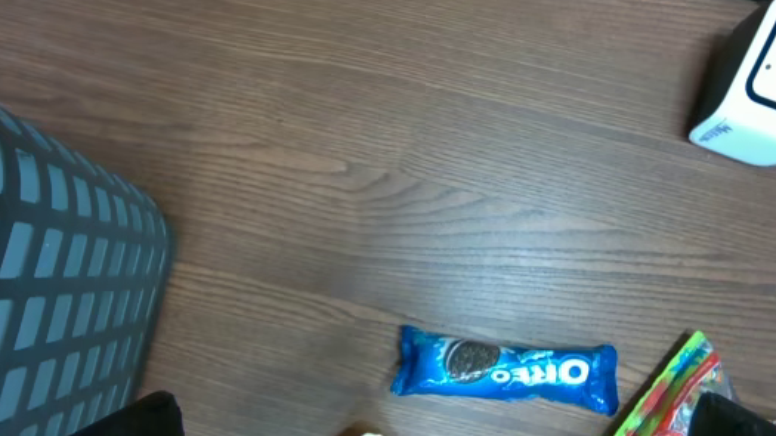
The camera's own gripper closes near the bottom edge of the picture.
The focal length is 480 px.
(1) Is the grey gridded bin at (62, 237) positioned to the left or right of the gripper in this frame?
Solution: Left
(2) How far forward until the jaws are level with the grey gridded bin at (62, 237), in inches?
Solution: 5.8 in
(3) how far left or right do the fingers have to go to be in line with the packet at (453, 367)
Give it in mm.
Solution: 20 mm right
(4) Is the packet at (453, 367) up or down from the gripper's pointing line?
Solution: Down
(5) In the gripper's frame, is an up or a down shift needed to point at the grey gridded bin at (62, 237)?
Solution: Down
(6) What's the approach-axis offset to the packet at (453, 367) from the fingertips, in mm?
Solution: 243 mm
